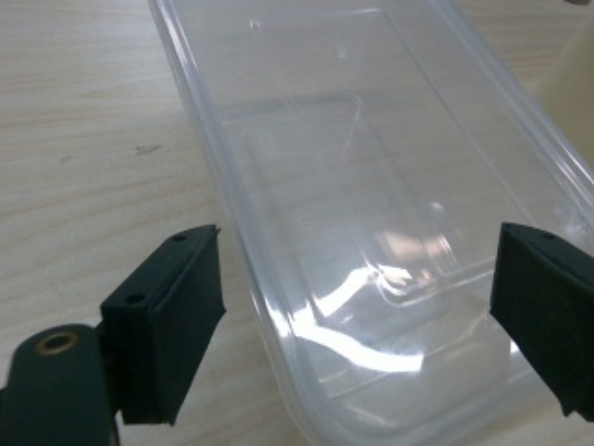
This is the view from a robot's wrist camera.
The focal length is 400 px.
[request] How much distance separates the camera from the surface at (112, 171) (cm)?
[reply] 17.5cm
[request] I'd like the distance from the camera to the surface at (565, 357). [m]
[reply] 0.073m
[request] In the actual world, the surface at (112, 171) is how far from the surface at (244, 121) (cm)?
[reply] 6.4cm
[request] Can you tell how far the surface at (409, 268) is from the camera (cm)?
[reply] 17.8cm
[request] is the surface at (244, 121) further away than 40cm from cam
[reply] no
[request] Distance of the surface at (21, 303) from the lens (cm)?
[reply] 14.4cm
